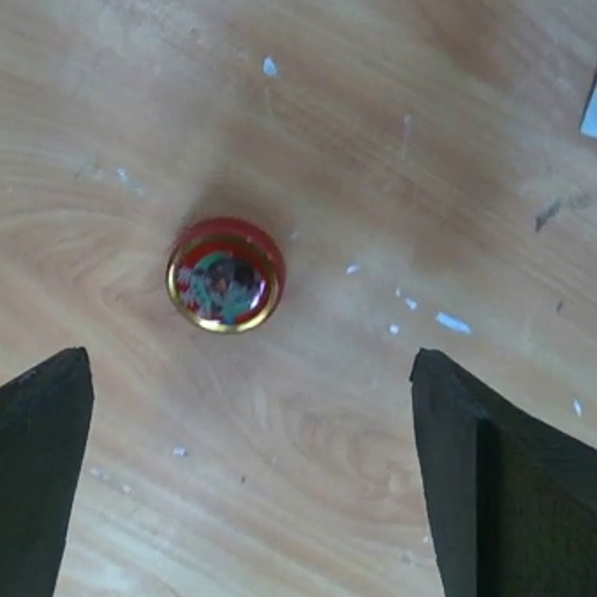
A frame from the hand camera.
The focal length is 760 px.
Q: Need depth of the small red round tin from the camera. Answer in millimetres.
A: 163mm, roughly.
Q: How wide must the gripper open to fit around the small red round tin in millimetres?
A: Somewhere near 26mm.
